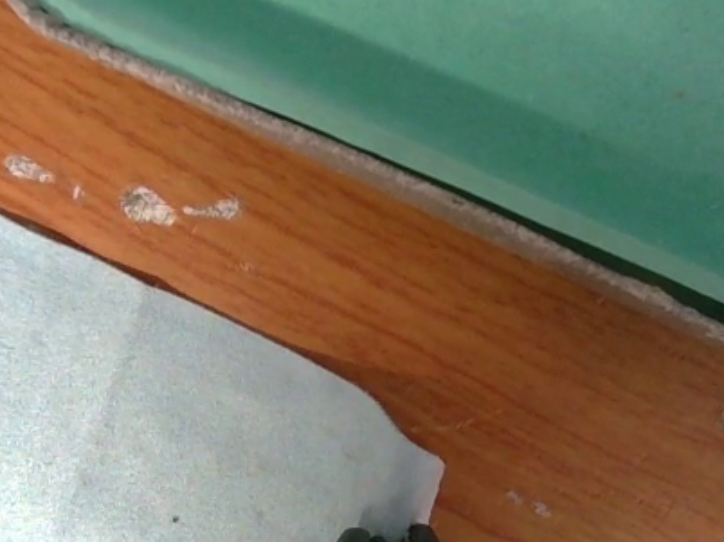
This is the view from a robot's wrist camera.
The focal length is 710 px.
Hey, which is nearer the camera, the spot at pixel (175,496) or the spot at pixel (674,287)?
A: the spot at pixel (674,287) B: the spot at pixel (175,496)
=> A
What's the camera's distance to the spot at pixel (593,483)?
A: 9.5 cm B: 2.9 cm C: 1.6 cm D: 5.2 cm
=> A
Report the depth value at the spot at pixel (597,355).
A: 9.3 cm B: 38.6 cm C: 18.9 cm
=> A
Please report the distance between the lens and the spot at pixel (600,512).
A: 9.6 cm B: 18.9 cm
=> A
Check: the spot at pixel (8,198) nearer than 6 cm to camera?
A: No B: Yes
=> A
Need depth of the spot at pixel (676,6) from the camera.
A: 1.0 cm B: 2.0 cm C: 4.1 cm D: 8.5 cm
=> D
